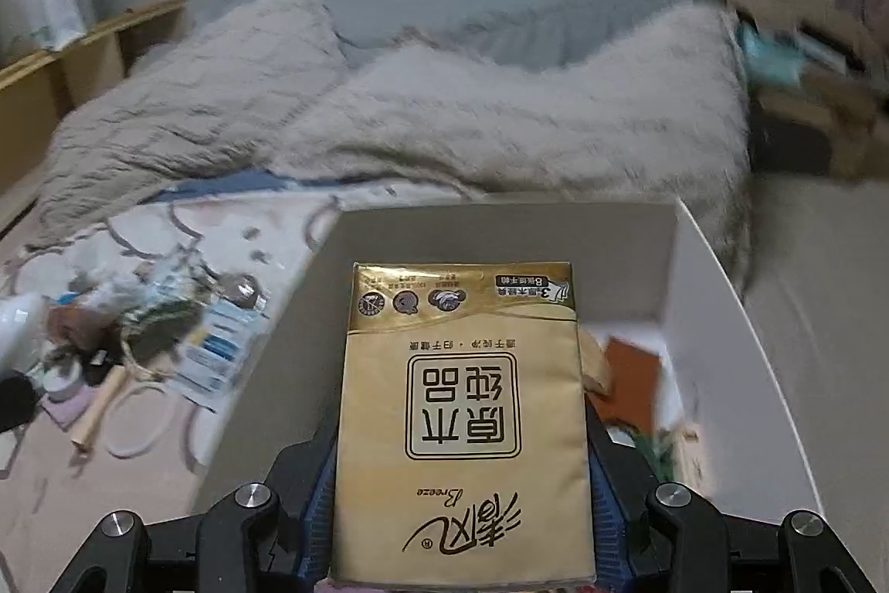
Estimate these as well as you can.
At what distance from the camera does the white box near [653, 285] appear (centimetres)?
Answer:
around 36.4 cm
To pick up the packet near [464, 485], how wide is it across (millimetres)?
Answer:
around 50 mm
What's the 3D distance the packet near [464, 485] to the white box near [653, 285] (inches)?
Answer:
around 12.6 in
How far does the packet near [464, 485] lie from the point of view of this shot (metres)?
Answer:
around 0.087 m
